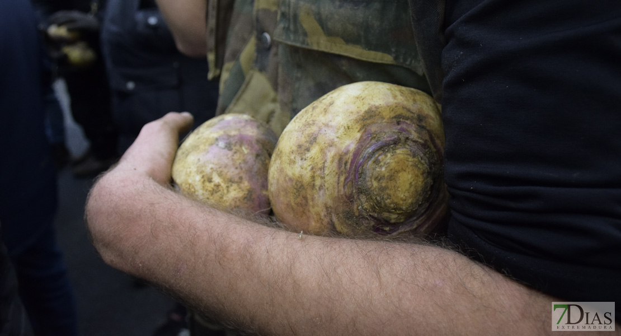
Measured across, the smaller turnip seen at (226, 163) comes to 9 centimeters.
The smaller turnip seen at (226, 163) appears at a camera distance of 45 centimeters.
